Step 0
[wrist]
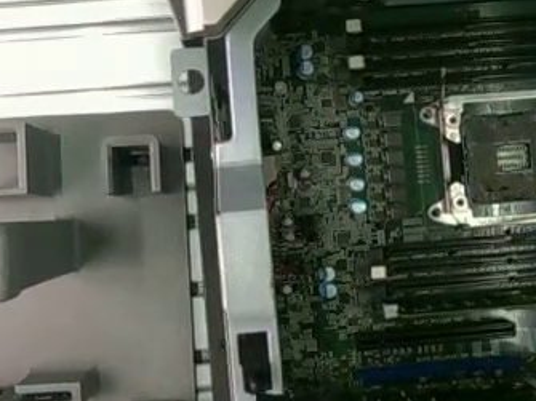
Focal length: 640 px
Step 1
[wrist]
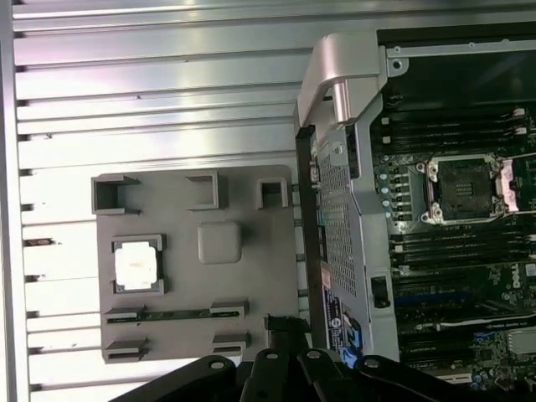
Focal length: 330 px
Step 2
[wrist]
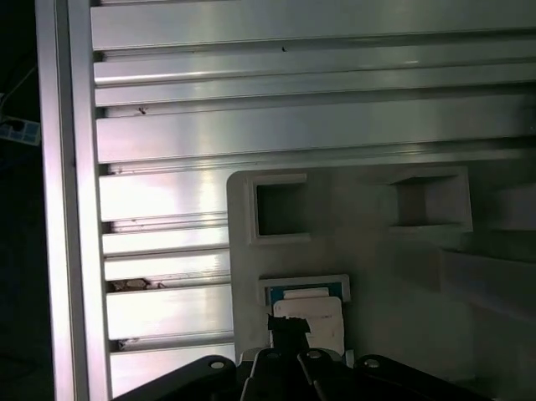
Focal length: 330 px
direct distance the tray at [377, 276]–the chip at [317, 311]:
0.050 meters
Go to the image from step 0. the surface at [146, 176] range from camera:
0.361 meters
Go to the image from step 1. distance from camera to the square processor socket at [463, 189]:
0.362 meters
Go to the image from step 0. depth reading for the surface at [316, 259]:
0.359 meters
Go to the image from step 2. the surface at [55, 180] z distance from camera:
0.222 meters
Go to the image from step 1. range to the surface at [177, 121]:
0.378 meters
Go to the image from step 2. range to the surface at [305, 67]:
0.234 meters
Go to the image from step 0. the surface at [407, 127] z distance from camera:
0.362 meters
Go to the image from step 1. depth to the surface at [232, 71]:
0.381 meters
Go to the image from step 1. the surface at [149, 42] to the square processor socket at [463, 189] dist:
0.392 meters
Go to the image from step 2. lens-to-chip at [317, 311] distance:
0.205 meters
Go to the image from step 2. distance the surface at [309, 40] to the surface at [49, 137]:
0.193 meters
